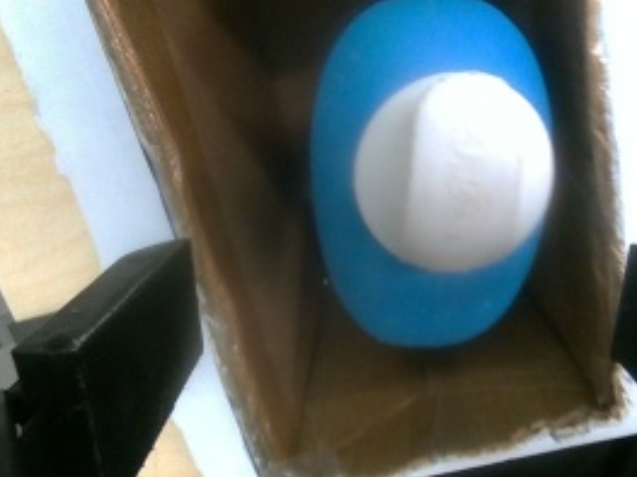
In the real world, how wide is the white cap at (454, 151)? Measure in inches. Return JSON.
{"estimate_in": 1.3}

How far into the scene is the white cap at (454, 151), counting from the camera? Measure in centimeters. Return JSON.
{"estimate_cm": 8.0}

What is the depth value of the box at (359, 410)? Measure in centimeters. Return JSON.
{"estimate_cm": 16.7}

